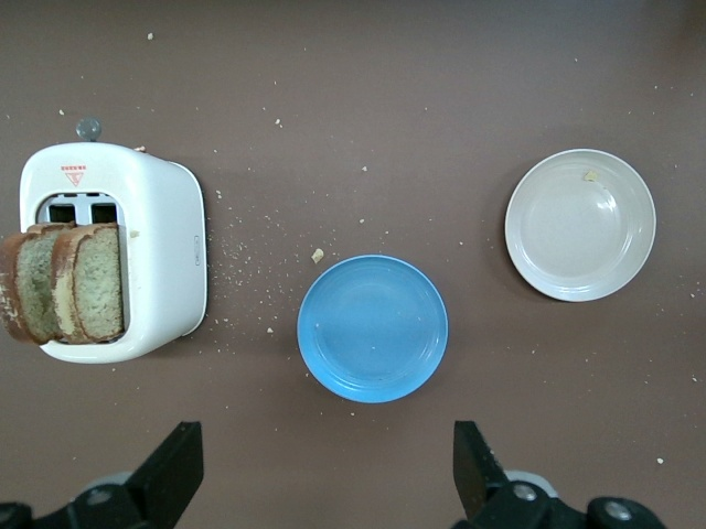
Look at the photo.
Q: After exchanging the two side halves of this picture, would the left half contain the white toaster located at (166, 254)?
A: No
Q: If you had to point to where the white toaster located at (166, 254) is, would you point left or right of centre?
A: Left
